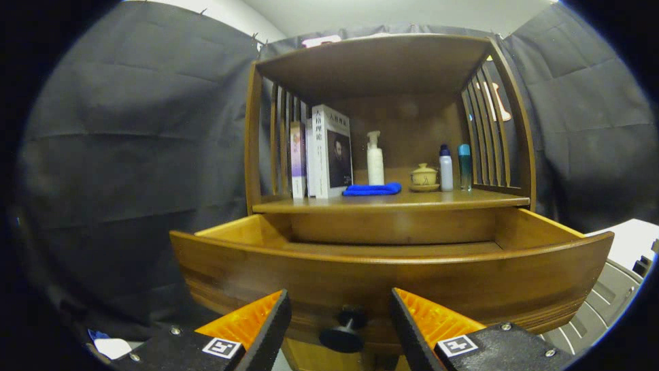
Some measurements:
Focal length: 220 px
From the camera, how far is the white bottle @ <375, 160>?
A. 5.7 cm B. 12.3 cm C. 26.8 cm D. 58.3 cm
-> D
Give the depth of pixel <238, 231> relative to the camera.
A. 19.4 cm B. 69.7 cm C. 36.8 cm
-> C
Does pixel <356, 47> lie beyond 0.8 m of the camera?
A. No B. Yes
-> A
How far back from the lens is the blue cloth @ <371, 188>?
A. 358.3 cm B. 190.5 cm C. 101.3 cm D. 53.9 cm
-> D
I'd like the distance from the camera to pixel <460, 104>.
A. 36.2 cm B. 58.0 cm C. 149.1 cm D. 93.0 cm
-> B
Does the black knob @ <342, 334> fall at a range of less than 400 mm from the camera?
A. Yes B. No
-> A
